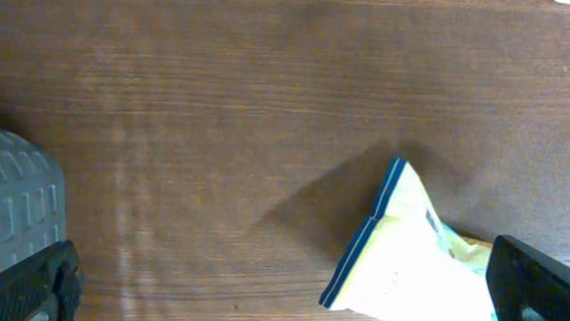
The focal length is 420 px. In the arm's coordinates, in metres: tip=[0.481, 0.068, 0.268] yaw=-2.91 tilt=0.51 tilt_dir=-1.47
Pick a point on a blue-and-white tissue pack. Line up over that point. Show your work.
Blue-and-white tissue pack: at (409, 273)
Where the gripper would land: (263, 167)
Offset right in the image ≈ 0.118 m
Offset up in the image ≈ -0.081 m
Image right, in the arm's axes = (cos(yaw), sin(yaw)) = (cos(-2.91), sin(-2.91)) = (-0.973, -0.230)
Image up, in the arm's axes = (-sin(yaw), cos(yaw)) = (0.230, -0.973)
Move = offset right × image right + offset up × image up = 0.118 × (-0.973, -0.230) + (-0.081) × (0.230, -0.973) = (-0.133, 0.052) m
Goal = tip + move = (0.481, 0.068) + (-0.133, 0.052) = (0.348, 0.120) m
Distance to move = √((-0.133)² + 0.052²) = 0.143 m
Lined up before the move (within 0.02 m)? 0.143 ≥ 0.02, so no
